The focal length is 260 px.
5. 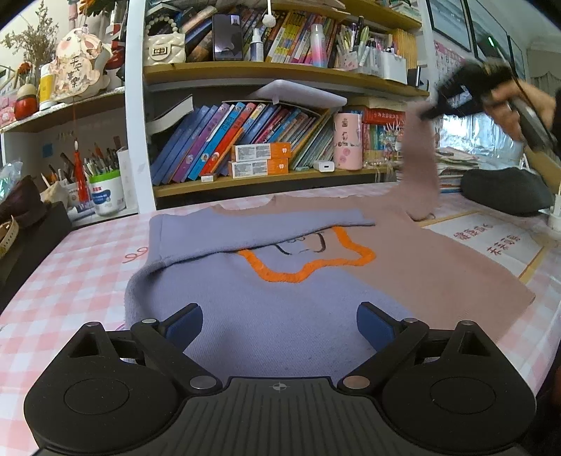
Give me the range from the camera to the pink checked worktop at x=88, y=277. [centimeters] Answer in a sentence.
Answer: I'd say 27.3 cm.
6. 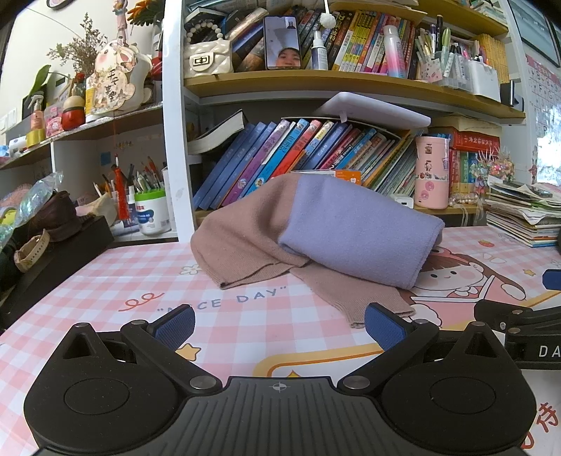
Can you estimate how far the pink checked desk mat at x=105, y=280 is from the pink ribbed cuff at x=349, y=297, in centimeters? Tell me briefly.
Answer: Looks like 36.6 cm.
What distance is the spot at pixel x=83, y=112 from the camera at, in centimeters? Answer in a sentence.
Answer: It's about 47.5 cm away.
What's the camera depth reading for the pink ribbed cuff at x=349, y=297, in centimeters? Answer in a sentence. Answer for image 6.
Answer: Its depth is about 28.1 cm.
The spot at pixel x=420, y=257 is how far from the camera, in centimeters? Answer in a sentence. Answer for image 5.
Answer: The spot at pixel x=420, y=257 sits about 28.1 cm away.
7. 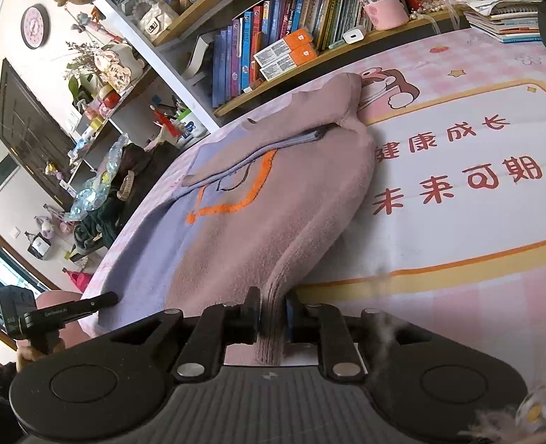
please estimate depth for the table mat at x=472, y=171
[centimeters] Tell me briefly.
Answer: 14.6 cm, roughly.
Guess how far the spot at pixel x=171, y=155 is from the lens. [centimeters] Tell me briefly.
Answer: About 84.8 cm from the camera.
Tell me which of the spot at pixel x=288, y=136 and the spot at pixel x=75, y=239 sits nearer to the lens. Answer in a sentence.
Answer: The spot at pixel x=288, y=136 is nearer the lens.
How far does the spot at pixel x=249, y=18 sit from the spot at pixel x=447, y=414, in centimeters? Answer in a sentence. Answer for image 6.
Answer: I get 66.9 cm.
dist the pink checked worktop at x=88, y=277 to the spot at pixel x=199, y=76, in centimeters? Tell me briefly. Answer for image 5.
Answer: Approximately 54.7 cm.
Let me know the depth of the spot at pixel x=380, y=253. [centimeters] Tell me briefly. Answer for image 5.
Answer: Roughly 29.5 cm.
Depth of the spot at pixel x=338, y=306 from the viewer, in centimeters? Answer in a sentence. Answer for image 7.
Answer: Its depth is about 14.8 cm.
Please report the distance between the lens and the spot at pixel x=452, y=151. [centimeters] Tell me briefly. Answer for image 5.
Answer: Around 72.0 cm.
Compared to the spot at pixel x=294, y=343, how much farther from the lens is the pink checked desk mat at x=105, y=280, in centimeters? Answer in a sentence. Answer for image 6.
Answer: It's 12.9 cm deeper.
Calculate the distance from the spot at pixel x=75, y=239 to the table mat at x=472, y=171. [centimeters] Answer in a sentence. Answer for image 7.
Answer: I'd say 113.4 cm.
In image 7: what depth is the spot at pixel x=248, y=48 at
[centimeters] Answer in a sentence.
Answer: It's 60.6 cm away.
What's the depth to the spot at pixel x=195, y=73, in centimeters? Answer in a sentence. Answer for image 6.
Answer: It's roughly 43.2 cm from the lens.
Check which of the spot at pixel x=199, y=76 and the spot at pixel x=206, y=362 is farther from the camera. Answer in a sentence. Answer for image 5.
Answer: The spot at pixel x=199, y=76 is more distant.
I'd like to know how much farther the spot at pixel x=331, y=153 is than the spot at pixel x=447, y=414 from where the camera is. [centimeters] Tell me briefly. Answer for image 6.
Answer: Something like 52.2 cm.
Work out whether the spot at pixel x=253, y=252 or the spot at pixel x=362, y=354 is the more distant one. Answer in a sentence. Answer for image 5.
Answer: It would be the spot at pixel x=253, y=252.
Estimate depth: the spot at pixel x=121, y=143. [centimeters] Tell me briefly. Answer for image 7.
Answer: About 75.8 cm from the camera.
